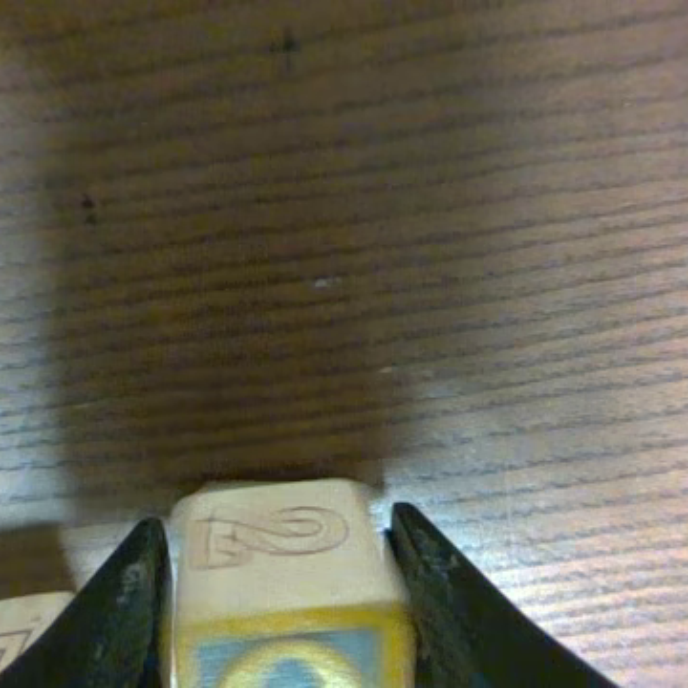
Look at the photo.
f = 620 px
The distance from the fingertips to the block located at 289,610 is 2.0 cm.
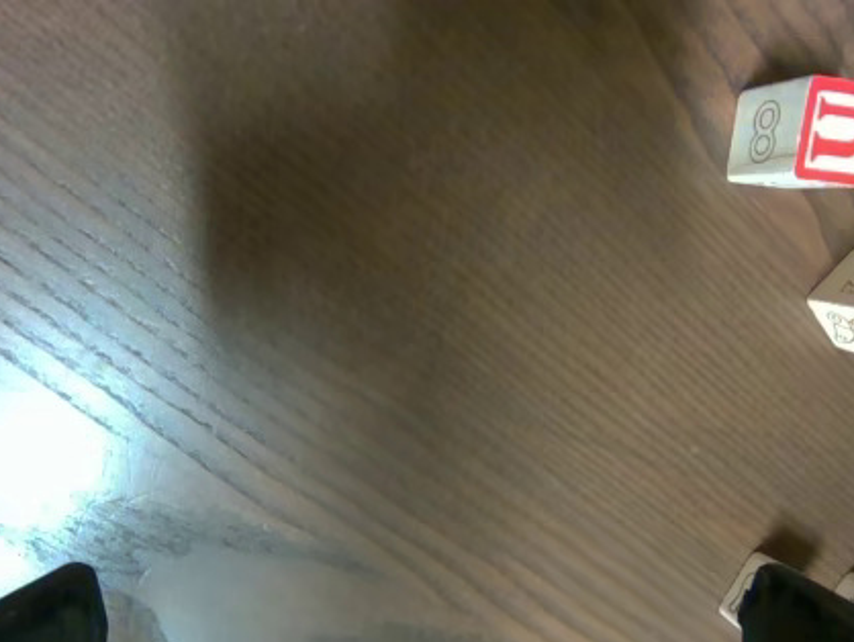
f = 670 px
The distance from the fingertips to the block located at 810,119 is 19.3 cm.
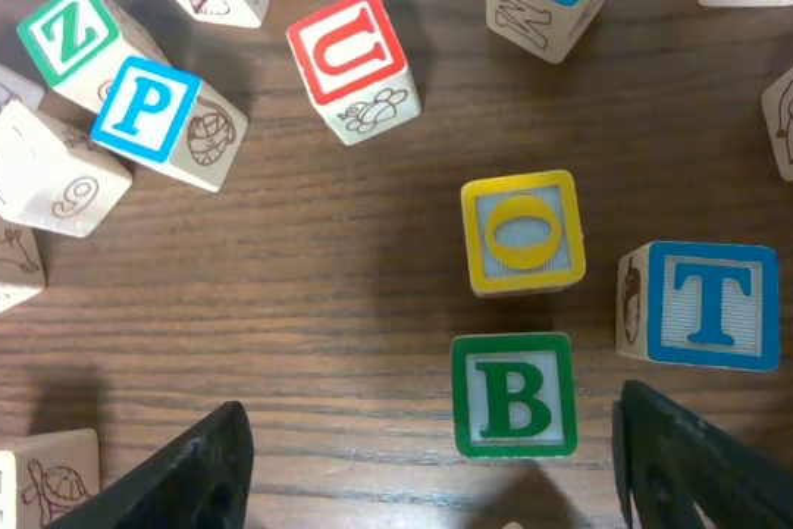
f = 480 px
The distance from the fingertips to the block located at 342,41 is 11.2 cm.
